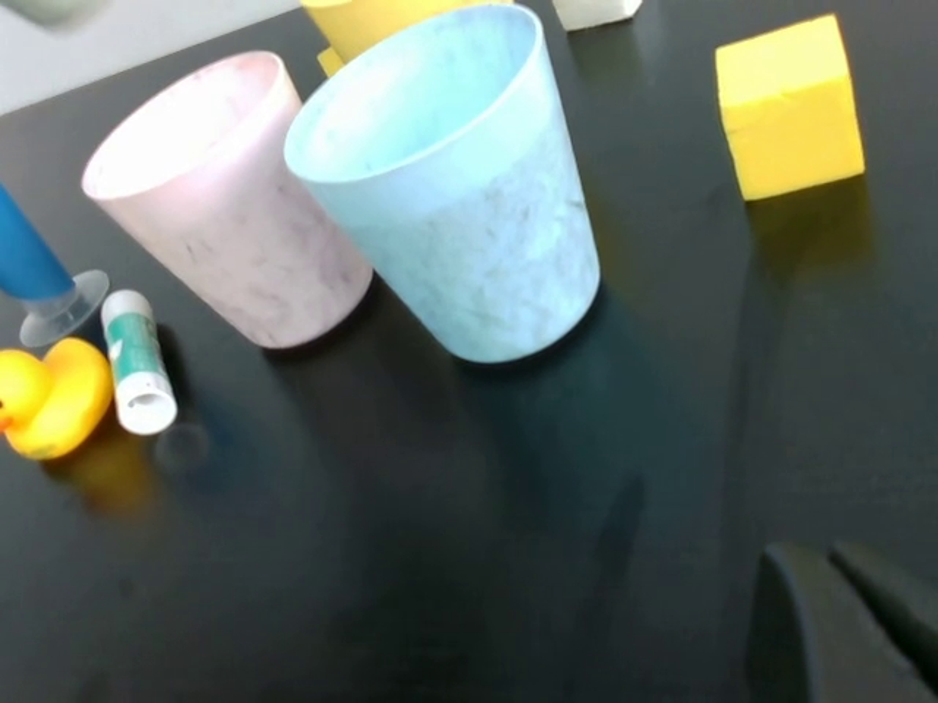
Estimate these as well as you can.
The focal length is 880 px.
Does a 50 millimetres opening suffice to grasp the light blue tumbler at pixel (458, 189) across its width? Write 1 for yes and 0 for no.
0
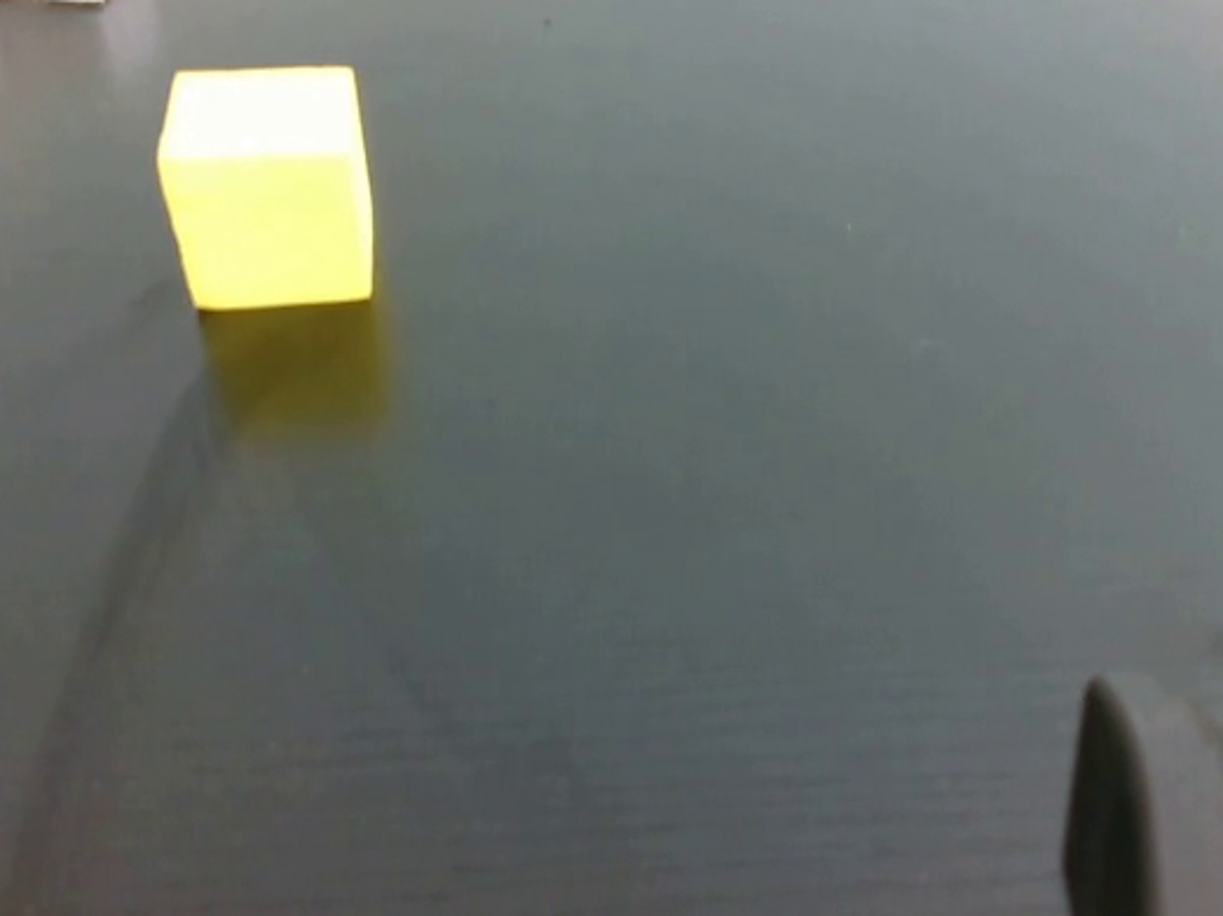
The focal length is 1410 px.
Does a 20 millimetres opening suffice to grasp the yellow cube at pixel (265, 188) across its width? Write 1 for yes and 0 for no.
0
